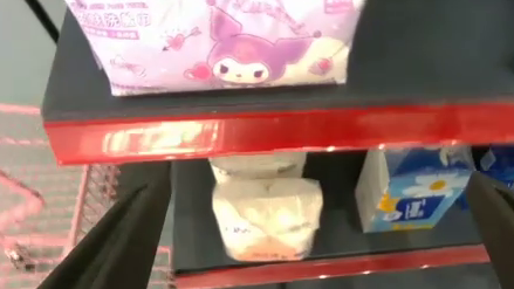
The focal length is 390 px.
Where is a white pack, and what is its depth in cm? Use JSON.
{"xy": [267, 212], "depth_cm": 58.3}
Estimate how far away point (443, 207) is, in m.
0.67
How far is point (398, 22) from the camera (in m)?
0.38
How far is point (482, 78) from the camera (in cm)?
35.1
